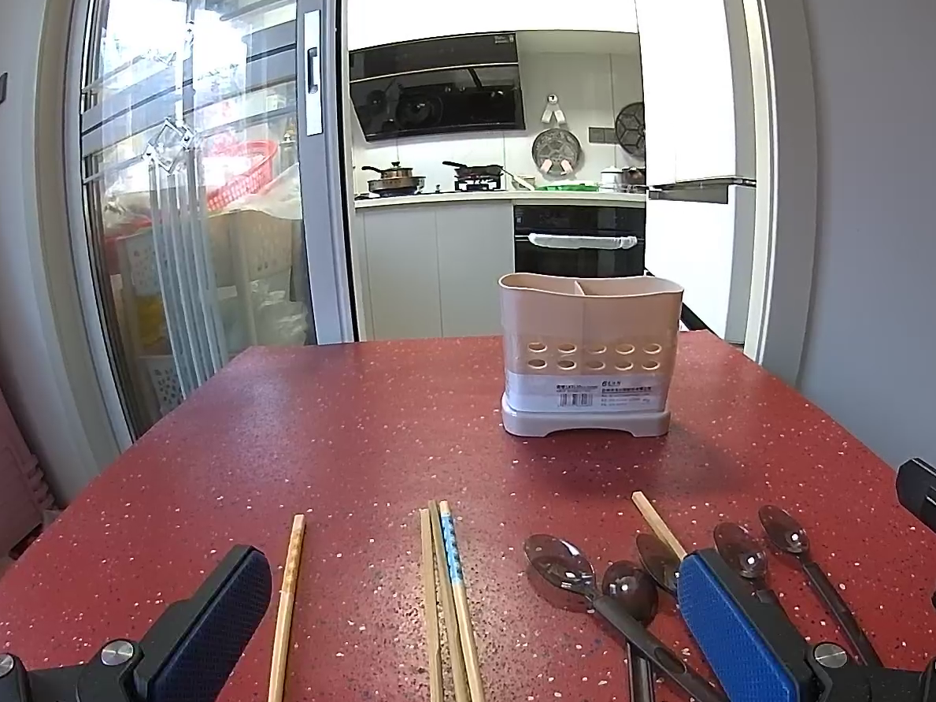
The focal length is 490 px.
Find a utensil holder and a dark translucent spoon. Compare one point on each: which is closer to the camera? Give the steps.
Utensil holder: pixel (590, 349), depth ≈ 38.8 cm
Dark translucent spoon: pixel (625, 580), depth ≈ 25.4 cm
Depths: 25.4 < 38.8
Closer: dark translucent spoon
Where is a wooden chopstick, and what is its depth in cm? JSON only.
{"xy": [297, 526], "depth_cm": 31.0}
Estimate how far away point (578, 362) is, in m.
0.395
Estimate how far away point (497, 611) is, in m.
0.246
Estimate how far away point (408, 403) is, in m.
0.507
